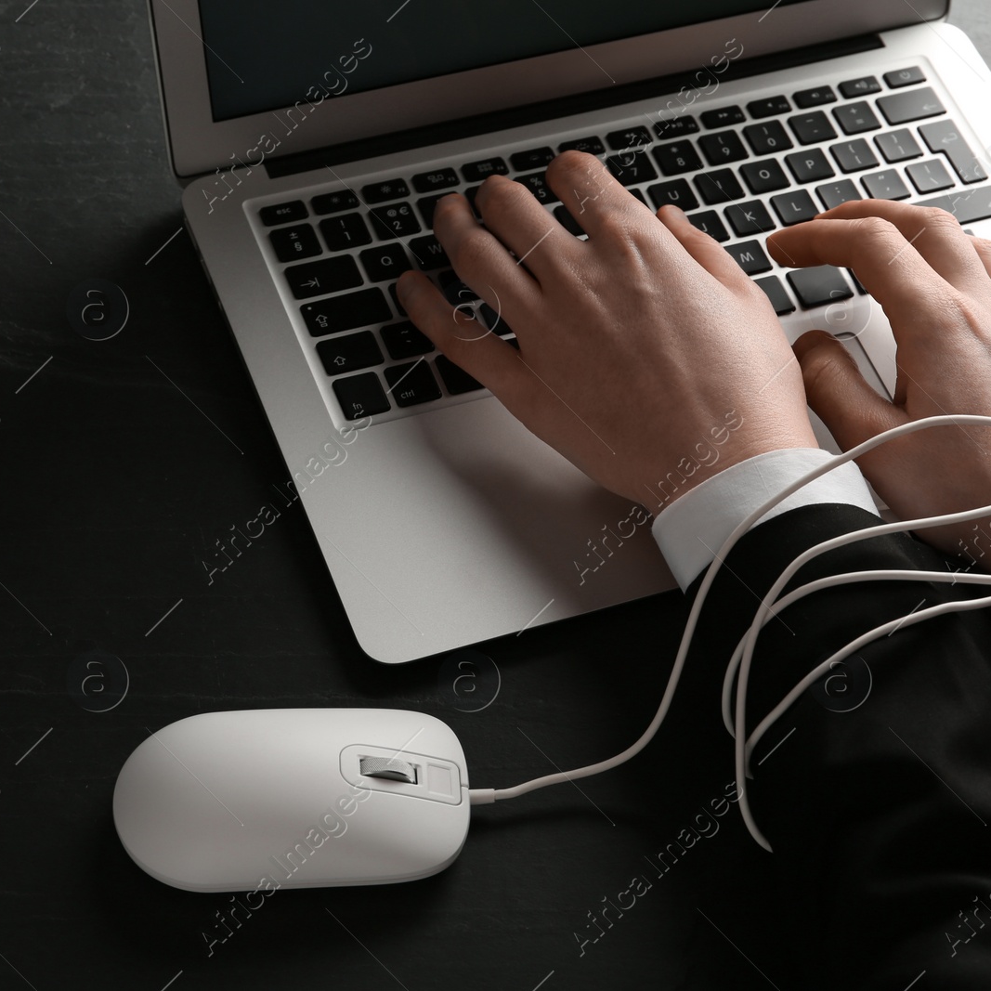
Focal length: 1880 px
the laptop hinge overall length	236 millimetres
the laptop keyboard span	257 millimetres
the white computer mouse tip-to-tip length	104 millimetres
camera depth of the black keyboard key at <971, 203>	715 millimetres
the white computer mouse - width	52 millimetres
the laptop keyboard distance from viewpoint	704 millimetres
